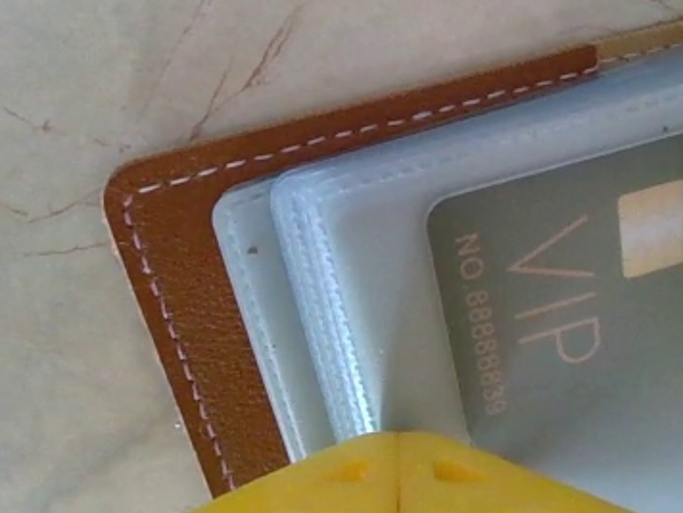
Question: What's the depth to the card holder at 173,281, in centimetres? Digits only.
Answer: 8.9

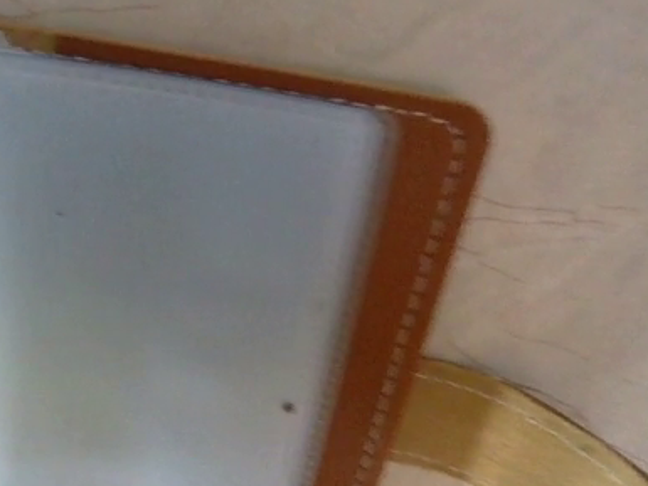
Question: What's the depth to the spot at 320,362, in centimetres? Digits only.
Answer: 10.0

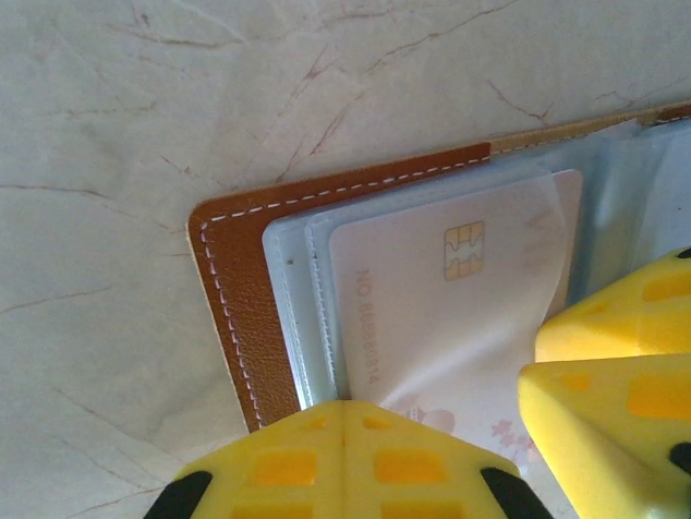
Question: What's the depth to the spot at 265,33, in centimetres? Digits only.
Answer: 6.5

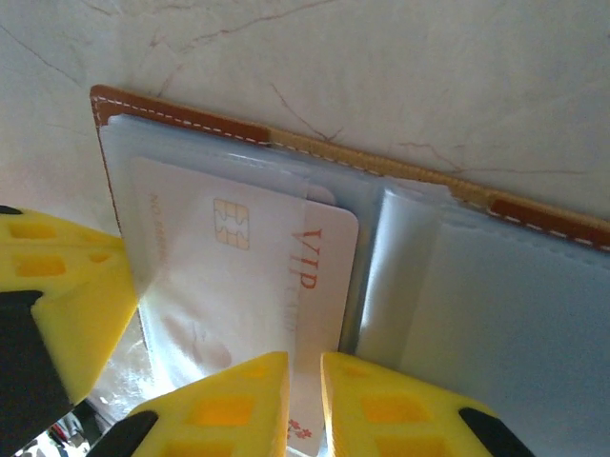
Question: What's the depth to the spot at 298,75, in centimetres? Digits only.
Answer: 7.0

